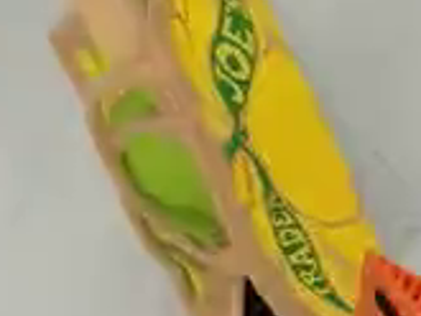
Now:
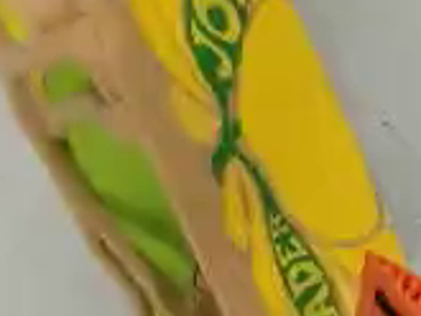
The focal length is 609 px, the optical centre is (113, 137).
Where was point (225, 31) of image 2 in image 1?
[239, 72]
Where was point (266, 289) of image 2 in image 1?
[262, 236]
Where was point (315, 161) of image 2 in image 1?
[306, 165]
